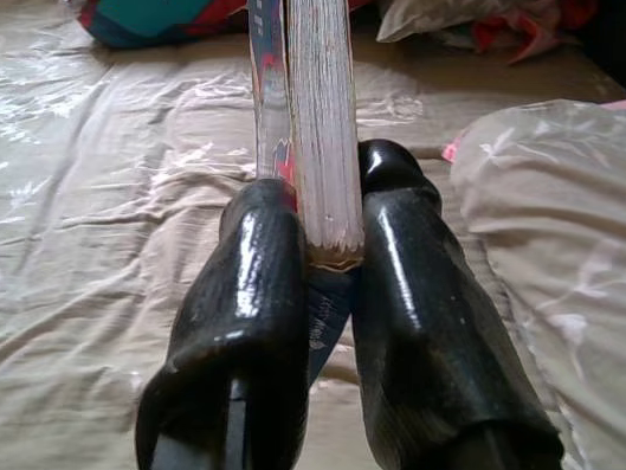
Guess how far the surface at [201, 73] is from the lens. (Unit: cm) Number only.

88.8

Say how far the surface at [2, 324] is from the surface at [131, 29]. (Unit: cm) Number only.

66.1

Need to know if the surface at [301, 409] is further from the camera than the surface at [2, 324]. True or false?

False.

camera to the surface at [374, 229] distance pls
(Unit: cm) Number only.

7.2

